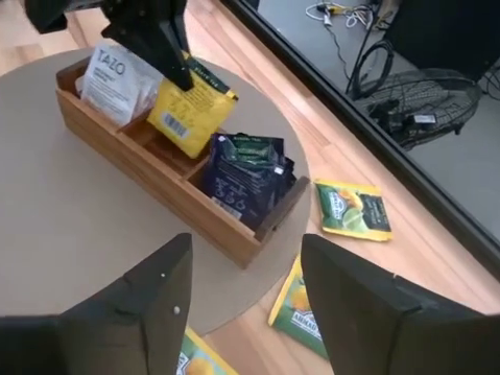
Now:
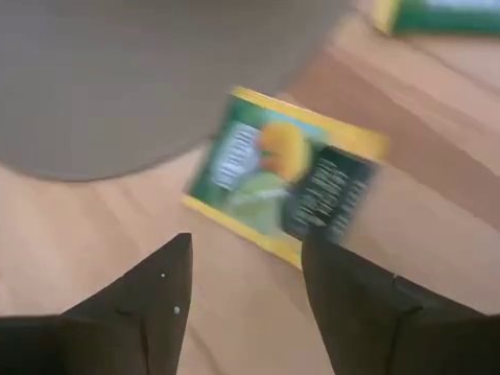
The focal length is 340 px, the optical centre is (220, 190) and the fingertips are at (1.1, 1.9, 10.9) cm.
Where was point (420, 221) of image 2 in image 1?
out of view
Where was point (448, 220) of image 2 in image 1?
out of view
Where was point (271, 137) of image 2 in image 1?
[195, 368]
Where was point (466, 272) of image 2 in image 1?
out of view
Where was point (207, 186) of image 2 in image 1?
out of view
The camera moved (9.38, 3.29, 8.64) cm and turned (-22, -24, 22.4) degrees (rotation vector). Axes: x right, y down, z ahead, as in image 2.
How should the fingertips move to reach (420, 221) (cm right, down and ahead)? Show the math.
In image 1: out of view, so can't triangulate
Depth: about 13.5 cm
Right of the camera = (x - centre x) * depth / focal length = (420 - 220) * 13.5 / 340 = 7.9 cm
Down from the camera = (y - centre y) * depth / focal length = (221 - 190) * 13.5 / 340 = 1.2 cm
From the fingertips = (right, down, depth) - fingertips = (7.9, 1.2, 13.5) - (1.1, 1.9, 10.9) = (6.8, -0.7, 2.6) cm
If I closed now, would that point be between the fingertips? no
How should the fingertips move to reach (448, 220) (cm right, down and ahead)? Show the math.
In image 1: out of view, so can't triangulate
Depth: about 13.2 cm
Right of the camera: about 9.0 cm
Down from the camera: about 1.2 cm
From the fingertips = (right, down, depth) - fingertips = (9.0, 1.2, 13.2) - (1.1, 1.9, 10.9) = (7.9, -0.7, 2.3) cm
If I closed now, would that point be between the fingertips? no
